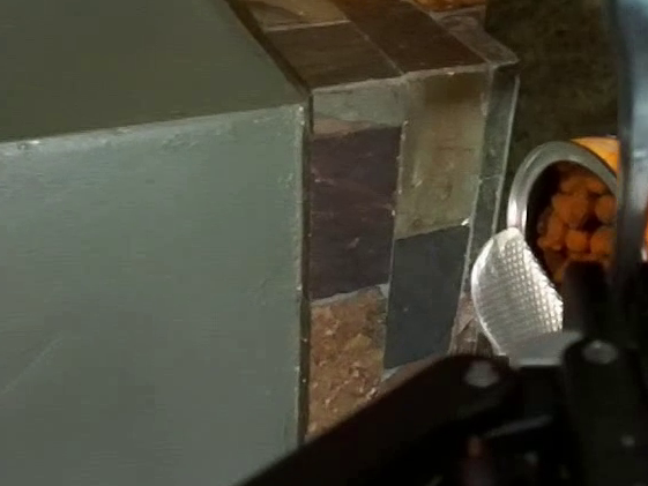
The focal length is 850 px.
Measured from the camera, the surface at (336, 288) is 459 mm away.
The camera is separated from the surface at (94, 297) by 409 mm.
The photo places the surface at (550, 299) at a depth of 326 mm.
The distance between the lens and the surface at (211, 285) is 429 mm.
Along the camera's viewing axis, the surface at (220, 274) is 427 mm out.
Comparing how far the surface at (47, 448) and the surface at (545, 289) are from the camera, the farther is the surface at (47, 448).
